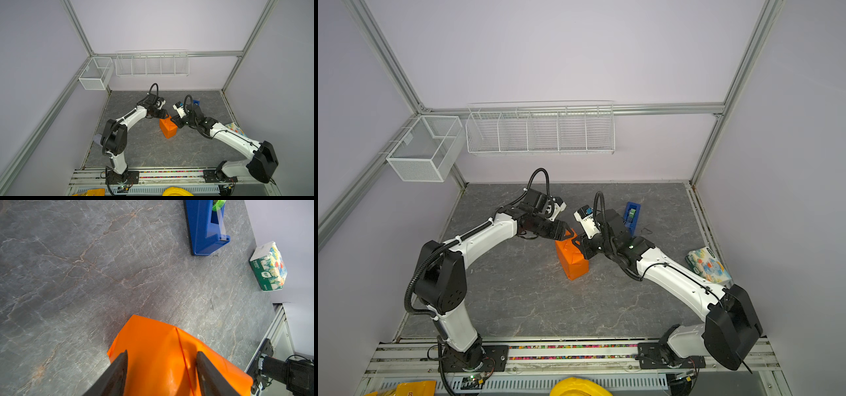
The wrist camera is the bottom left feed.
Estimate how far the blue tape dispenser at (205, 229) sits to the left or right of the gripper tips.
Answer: Right: 10.2 cm.
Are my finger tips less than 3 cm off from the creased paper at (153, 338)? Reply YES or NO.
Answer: YES.
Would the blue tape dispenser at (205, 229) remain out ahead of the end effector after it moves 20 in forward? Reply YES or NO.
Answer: NO.
